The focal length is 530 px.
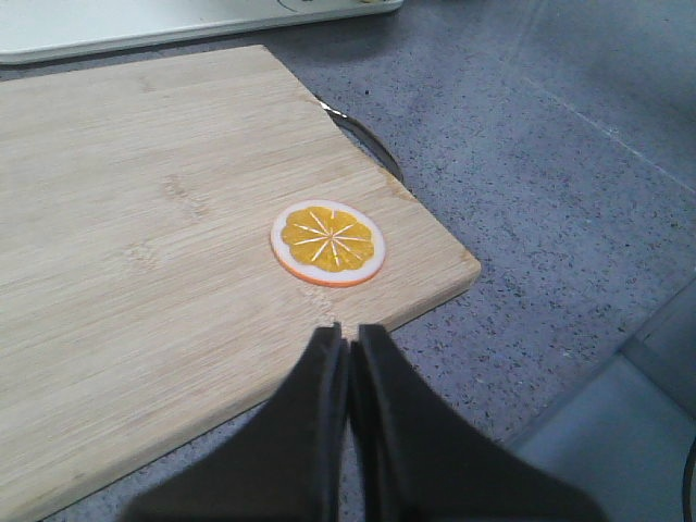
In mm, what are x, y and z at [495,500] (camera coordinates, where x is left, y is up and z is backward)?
(-17, -30, -61)

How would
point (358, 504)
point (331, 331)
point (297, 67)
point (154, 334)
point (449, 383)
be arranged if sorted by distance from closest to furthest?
point (331, 331), point (358, 504), point (154, 334), point (449, 383), point (297, 67)

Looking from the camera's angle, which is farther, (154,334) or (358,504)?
(154,334)

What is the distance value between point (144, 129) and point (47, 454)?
7.27 inches

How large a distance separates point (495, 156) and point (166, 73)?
23.1 centimetres

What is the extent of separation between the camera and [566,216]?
349 millimetres

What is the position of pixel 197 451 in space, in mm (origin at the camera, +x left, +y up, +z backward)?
(58, -83, -207)

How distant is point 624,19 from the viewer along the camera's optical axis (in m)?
0.619

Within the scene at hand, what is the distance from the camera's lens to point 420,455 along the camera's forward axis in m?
0.071

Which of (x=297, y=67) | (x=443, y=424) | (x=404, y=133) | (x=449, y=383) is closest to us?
(x=443, y=424)

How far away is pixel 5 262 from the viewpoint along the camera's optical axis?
23.5 cm

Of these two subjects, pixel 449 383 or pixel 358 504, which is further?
pixel 449 383

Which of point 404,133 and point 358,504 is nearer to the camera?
point 358,504

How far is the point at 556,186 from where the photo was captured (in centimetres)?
36.9

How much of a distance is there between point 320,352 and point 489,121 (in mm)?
344

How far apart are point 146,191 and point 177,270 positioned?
5.5 cm

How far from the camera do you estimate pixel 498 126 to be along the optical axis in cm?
40.8

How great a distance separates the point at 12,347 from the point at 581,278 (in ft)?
0.937

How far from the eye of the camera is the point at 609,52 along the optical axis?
0.542m

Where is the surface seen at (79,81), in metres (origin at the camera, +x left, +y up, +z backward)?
(0.164, 0.095, -0.328)

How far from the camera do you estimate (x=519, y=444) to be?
238 millimetres

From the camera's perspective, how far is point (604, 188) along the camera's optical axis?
37.7cm

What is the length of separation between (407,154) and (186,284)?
0.182 m
